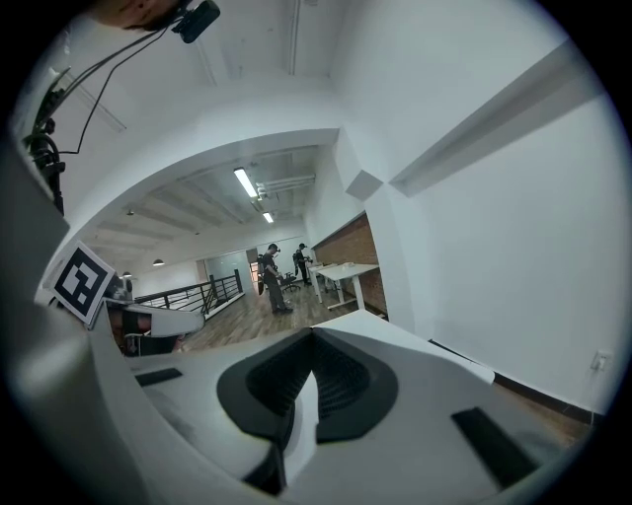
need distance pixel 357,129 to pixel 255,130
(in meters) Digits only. 0.86
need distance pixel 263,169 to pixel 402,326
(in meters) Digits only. 3.49
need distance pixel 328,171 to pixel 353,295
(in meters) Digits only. 2.31
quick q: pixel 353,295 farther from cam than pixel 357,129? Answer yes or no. yes
